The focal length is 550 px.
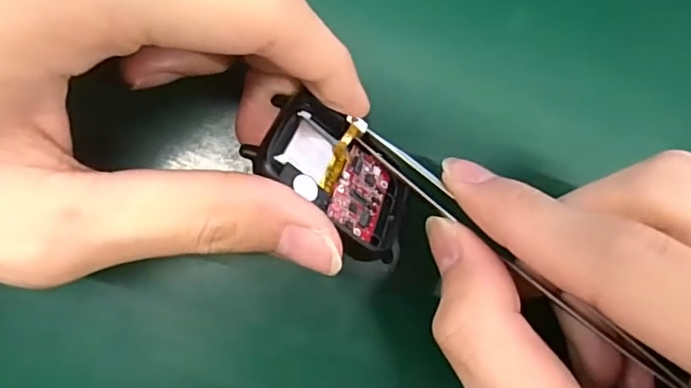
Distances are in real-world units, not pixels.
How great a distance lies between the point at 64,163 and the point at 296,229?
5.2 cm

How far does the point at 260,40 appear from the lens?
4.60 inches

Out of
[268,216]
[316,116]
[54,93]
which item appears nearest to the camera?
[54,93]

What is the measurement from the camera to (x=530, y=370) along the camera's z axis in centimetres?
12.3

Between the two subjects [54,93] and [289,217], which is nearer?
[54,93]

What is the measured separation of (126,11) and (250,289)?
91mm

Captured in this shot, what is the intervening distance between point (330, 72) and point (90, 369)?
109mm

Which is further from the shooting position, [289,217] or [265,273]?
[265,273]

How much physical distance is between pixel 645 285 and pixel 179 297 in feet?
0.385

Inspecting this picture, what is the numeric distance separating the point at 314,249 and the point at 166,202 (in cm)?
3.5

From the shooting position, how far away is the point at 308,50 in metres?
0.128

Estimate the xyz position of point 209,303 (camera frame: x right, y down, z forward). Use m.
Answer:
(-0.040, 0.032, 0.160)

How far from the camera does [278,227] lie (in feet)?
0.414

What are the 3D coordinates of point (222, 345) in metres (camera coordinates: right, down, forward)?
(-0.037, 0.044, 0.163)

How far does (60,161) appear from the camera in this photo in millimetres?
113

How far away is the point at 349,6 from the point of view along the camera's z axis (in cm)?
23.3

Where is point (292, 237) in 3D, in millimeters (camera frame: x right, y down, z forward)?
(-13, 10, 128)

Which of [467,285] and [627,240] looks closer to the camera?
[627,240]

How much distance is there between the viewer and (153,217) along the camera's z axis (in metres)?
0.117

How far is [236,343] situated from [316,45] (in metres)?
0.090

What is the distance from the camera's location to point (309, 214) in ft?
0.416

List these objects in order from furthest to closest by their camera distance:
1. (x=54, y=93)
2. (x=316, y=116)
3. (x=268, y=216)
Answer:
(x=316, y=116), (x=268, y=216), (x=54, y=93)

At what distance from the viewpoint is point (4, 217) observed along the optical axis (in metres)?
0.106
